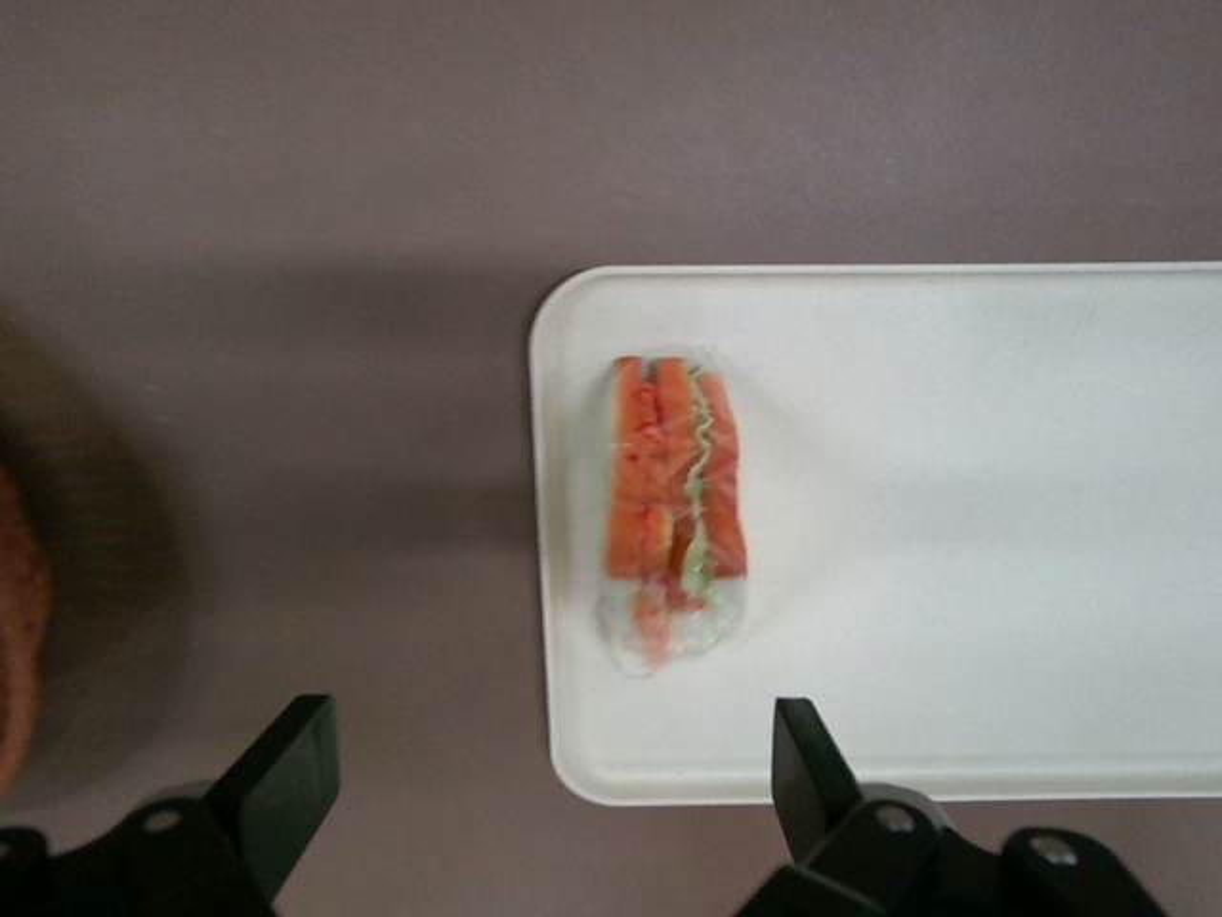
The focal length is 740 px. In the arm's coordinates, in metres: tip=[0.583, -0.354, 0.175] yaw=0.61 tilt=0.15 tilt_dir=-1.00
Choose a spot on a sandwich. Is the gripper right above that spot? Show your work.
Sandwich: at (671, 507)
Spot straight below the gripper: (588, 467)
Offset right in the picture ≈ 0.031 m
Offset up in the picture ≈ 0.013 m, ignoring height (the point only appears below the landing spot because of the viewpoint)
Picture right, in the arm's axes = (cos(yaw), sin(yaw)) = (cos(0.61), sin(0.61)) = (0.820, 0.573)
Picture up, in the arm's axes = (-sin(yaw), cos(yaw)) = (-0.573, 0.820)
Move = offset right × picture right + offset up × picture up = 0.031 × (0.820, 0.573) + 0.013 × (-0.573, 0.820) = (0.018, 0.028) m
New position = tip + move = (0.583, -0.354) + (0.018, 0.028) = (0.601, -0.326) m
Length of the move = √(0.018² + 0.028²) = 0.033 m
Lined up (within 0.02 m)? 0.033 ≥ 0.02, so no
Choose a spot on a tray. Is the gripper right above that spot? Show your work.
Tray: at (955, 574)
Spot straight below the gripper: (588, 467)
Offset right in the picture ≈ 0.171 m
Offset up in the picture ≈ -0.055 m
Picture right, in the arm's axes = (cos(yaw), sin(yaw)) = (cos(0.61), sin(0.61)) = (0.820, 0.573)
Picture up, in the arm's axes = (-sin(yaw), cos(yaw)) = (-0.573, 0.820)
Move = offset right × picture right + offset up × picture up = 0.171 × (0.820, 0.573) + (-0.055) × (-0.573, 0.820) = (0.172, 0.053) m
New position = tip + move = (0.583, -0.354) + (0.172, 0.053) = (0.755, -0.301) m
Length of the move = √(0.172² + 0.053²) = 0.180 m
Lined up (within 0.02 m)? 0.180 ≥ 0.02, so no
